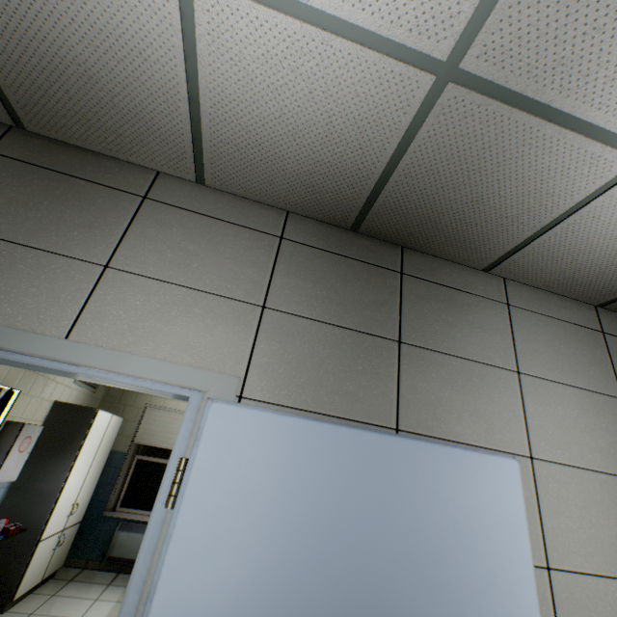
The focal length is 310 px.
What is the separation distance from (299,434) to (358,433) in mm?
264

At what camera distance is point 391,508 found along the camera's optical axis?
4.16ft

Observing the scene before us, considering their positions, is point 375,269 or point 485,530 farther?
point 375,269

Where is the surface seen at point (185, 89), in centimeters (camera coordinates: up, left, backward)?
(100, 56, -141)

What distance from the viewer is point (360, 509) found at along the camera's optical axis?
4.09ft

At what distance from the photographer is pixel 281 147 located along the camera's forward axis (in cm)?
159

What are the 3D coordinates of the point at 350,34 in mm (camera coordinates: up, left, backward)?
(1020, -156, -1147)

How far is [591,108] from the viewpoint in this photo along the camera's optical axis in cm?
122

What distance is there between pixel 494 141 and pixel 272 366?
148 centimetres

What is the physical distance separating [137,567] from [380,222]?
201cm

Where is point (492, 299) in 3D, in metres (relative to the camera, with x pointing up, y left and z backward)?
(0.06, -1.27, -2.13)

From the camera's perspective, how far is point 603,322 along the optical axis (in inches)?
91.5

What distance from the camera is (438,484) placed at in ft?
4.38

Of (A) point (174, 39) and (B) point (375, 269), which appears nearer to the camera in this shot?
(A) point (174, 39)

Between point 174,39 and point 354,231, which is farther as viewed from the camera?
point 354,231

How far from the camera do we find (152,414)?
567 centimetres

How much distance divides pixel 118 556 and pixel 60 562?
30.0 inches

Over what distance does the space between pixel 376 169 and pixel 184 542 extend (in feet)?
6.02

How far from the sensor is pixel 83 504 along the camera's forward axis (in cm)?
450

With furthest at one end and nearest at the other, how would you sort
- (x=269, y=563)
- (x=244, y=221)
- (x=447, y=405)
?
1. (x=244, y=221)
2. (x=447, y=405)
3. (x=269, y=563)

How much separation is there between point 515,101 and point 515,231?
799 mm

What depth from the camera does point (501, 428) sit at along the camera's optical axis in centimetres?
174

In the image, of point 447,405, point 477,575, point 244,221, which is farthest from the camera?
point 244,221
